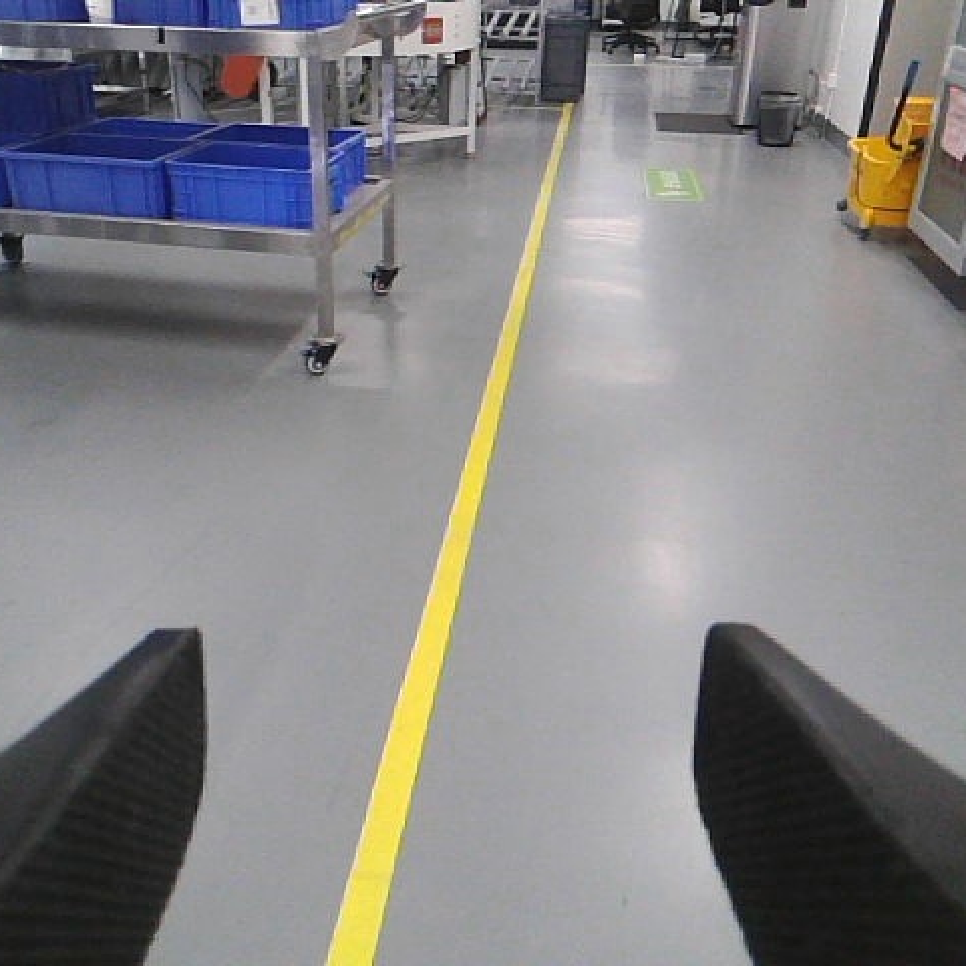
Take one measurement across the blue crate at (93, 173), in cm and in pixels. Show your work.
Real size ≈ 46.3 cm
Edge pixels: (6, 167), (166, 179)
Size in the image = √((166 − 6)² + (179 − 167)²) = 160 px
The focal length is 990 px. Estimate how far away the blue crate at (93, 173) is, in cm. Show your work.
Depth = focal length × real size ÷ size in the image = 990 × 46.3 ÷ 160 = 286.5 cm
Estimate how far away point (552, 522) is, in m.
2.145
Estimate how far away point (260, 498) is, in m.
2.201
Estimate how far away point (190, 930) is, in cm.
125.1
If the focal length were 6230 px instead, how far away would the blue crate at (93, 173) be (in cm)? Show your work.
Depth = focal length × real size ÷ size in the image = 6230 × 46.3 ÷ 160 = 1802.8 cm
